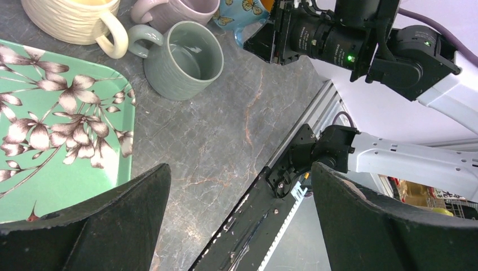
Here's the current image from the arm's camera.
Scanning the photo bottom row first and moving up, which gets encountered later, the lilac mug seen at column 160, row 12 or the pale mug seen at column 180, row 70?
The lilac mug
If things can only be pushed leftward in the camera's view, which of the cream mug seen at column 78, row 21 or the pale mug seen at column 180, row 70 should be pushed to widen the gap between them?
The cream mug
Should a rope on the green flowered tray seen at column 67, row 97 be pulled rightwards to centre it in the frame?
Yes
